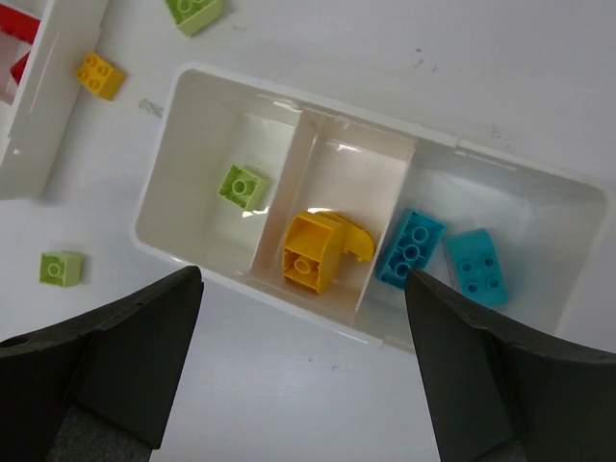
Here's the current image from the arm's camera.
1. What is the depth value of the lime green lego seen at column 61, row 269?
A: 21.4 cm
B: 66.8 cm
C: 37.8 cm
D: 12.1 cm
C: 37.8 cm
2. How wide is the lime green brick seen at column 243, row 188 where the fingers would close on it?
A: 1.9 cm
B: 3.5 cm
B: 3.5 cm
